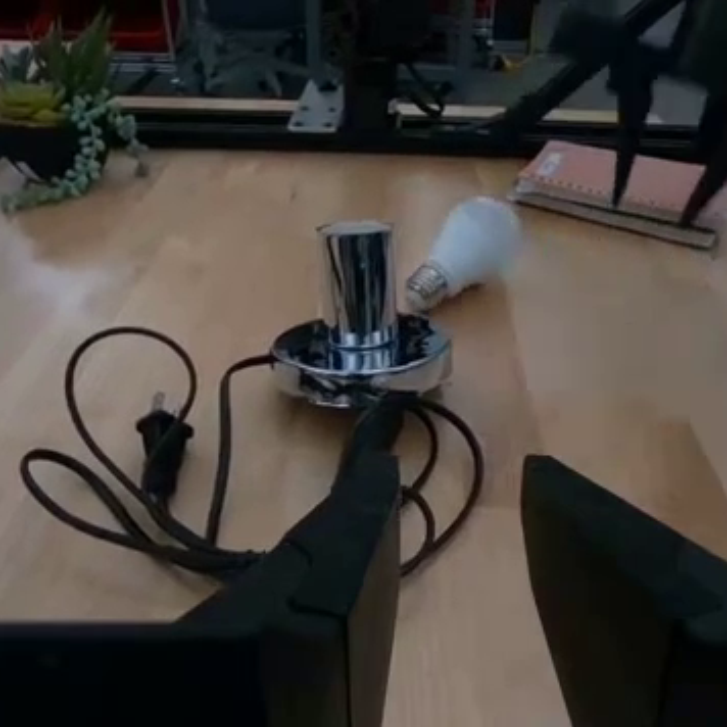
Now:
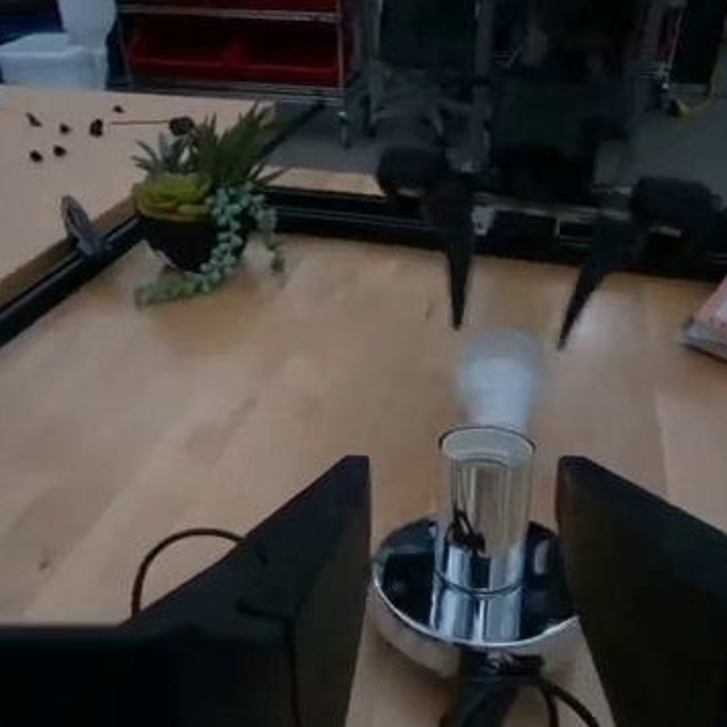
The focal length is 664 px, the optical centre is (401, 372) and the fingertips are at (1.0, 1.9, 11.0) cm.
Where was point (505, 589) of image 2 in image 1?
[384, 344]
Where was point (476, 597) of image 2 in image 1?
[362, 352]
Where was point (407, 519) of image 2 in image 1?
[298, 322]
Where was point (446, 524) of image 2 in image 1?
[332, 313]
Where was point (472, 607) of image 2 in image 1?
[359, 355]
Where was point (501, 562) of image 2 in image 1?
[376, 319]
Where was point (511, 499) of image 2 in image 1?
[379, 262]
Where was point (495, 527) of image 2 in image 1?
[369, 284]
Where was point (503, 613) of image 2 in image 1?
[384, 356]
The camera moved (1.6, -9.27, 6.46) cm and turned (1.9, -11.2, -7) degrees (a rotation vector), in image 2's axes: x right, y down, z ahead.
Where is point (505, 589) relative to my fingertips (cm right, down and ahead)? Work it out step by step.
In image 1: (384, 344)
Lens distortion: small
Without the rotation = (384, 344) rotated by (-1.9, 11.2, 7) degrees = (517, 372)
Parallax in y = 372 - 589 = -217 px
Pixels from centre = 372 - 372 = 0 px
Depth = (focal length × move down - pixels from centre × move ahead) / parallax = (664 × (-9.27) - 0 × 6.46) / (-217) = (-6155.28 - 0) / (-217) = -6155.28 / (-217) = 28.4 cm
Right of the camera = (x - centre x) × depth / focal length = (505 - 401) × 28.4 / 664 = 4.4 cm
Down from the camera = (y - centre y) × depth / focal length = (589 - 372) × 28.4 / 664 = 9.3 cm
From the fingertips = (right, down, depth) - fingertips = (4.4, 9.3, 28.4) - (1.0, 1.9, 11.0) = (3.4, 7.4, 17.4) cm
Between the fingers? no
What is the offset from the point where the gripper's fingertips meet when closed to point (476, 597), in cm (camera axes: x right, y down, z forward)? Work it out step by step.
In image 1: (362, 352)
Lens distortion: small
Without the rotation = (362, 352) rotated by (-1.9, 11.2, 7) degrees = (493, 377)
Parallax in y = 377 - 597 = -220 px
Pixels from centre = 377 - 372 = 5 px
Depth = (focal length × move down - pixels from centre × move ahead) / parallax = (664 × (-9.27) - 5 × 6.46) / (-220) = (-6155.28 - 32.3) / (-220) = -6187.58 / (-220) = 28.1 cm
Right of the camera = (x - centre x) × depth / focal length = (476 - 401) × 28.1 / 664 = 3.2 cm
Down from the camera = (y - centre y) × depth / focal length = (597 - 372) × 28.1 / 664 = 9.5 cm
From the fingertips = (right, down, depth) - fingertips = (3.2, 9.5, 28.1) - (1.0, 1.9, 11.0) = (2.2, 7.6, 17.1) cm
Between the fingers? no
